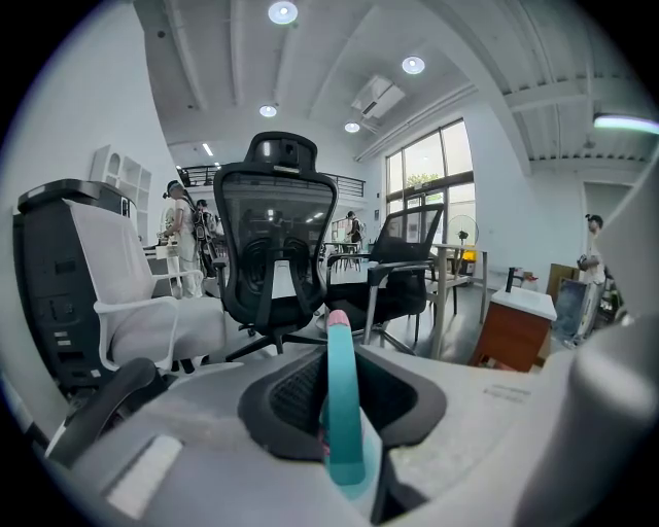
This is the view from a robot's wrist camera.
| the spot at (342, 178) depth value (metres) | 5.32 |
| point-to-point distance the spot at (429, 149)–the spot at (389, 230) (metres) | 4.53 |
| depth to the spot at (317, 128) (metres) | 4.44 |
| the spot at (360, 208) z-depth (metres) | 5.75 |
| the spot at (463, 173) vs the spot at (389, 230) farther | spot at (463, 173) |
